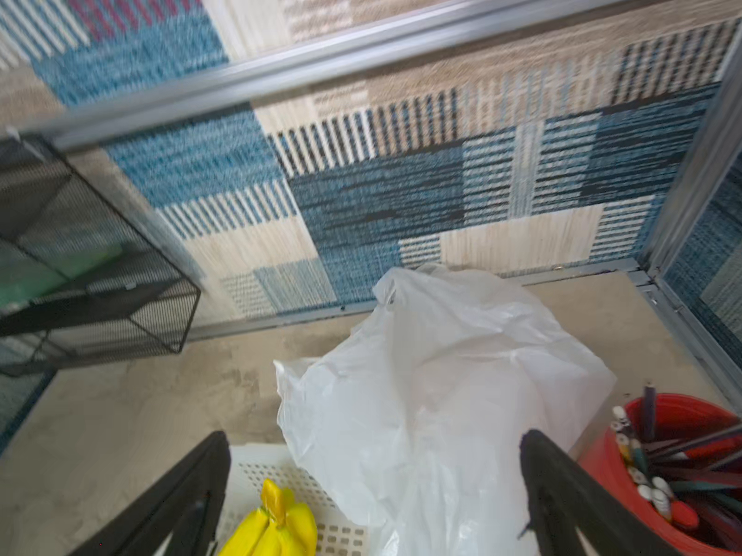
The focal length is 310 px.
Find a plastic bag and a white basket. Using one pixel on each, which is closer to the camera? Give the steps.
Plastic bag: at (407, 415), depth ≈ 28.6 cm
White basket: at (259, 462), depth ≈ 36.1 cm
Depths: 28.6 < 36.1
Answer: plastic bag
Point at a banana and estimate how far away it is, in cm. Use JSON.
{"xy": [256, 522], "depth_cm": 33.5}
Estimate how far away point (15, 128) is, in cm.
36.1
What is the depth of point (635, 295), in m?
0.499
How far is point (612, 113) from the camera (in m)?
0.407
